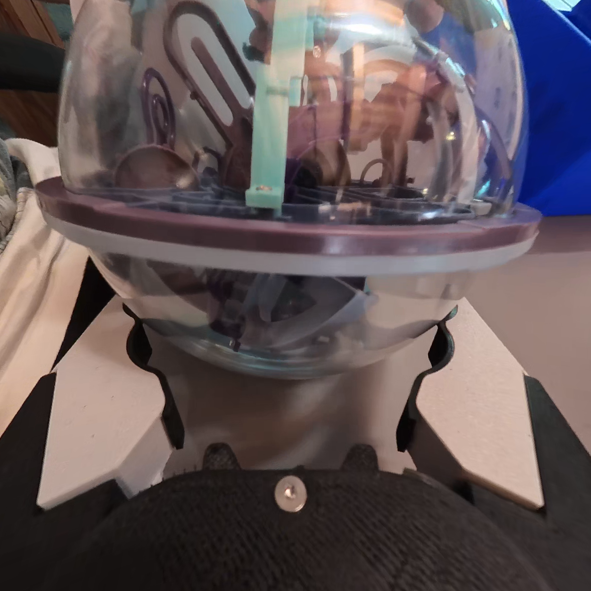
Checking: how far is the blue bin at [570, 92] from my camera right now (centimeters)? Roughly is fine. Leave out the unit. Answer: 19
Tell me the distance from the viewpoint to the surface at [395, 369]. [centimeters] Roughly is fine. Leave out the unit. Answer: 18
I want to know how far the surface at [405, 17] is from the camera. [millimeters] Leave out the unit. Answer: 65
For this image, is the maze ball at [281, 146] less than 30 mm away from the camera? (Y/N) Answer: N.
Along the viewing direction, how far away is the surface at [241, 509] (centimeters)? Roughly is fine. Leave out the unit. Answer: 5
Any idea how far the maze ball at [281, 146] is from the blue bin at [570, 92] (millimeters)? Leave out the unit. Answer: 248
